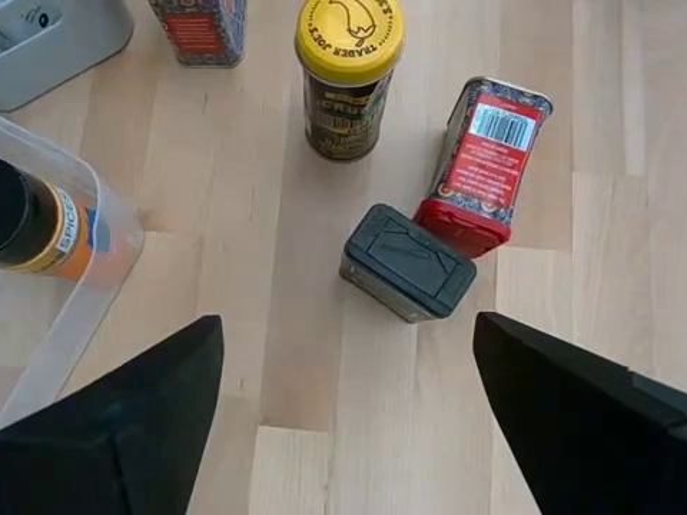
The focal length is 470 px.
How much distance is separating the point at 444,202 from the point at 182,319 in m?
0.174

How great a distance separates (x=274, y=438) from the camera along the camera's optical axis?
0.915ft

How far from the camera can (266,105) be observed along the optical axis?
31.6 centimetres

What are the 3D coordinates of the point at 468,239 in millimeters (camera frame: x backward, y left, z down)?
(-255, -66, -10)

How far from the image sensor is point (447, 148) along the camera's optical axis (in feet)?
0.896

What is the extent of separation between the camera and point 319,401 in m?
0.284

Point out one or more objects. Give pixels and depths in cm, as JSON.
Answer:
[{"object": "yellow-lidded jar", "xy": [347, 75], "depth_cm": 20.8}, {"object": "black box", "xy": [408, 263], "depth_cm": 21.9}, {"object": "red box", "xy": [481, 165], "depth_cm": 24.2}]

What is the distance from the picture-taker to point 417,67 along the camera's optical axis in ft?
1.064

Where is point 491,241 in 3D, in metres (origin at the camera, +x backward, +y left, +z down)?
(-0.247, -0.076, -0.009)

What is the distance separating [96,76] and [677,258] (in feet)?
1.329

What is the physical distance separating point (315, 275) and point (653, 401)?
0.779 ft

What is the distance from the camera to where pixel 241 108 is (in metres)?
0.315

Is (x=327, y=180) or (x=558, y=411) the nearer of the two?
(x=558, y=411)

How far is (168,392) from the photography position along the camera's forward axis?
71 millimetres

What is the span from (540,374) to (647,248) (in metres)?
0.274

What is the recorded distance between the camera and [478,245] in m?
0.260

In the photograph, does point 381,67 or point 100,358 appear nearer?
point 381,67

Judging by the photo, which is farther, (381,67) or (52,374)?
(52,374)
